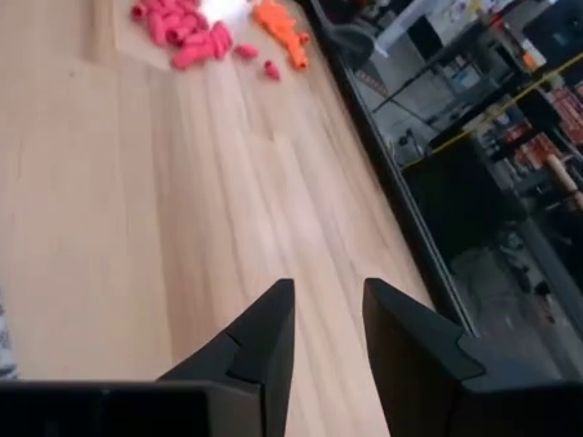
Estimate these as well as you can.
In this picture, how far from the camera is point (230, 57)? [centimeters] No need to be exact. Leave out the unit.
39
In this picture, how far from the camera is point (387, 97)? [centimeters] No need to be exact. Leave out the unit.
349
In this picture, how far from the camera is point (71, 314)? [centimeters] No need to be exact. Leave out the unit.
17
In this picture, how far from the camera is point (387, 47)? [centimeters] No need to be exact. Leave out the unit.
399
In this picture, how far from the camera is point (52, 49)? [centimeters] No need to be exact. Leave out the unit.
25
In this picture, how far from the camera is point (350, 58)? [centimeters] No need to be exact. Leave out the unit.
62
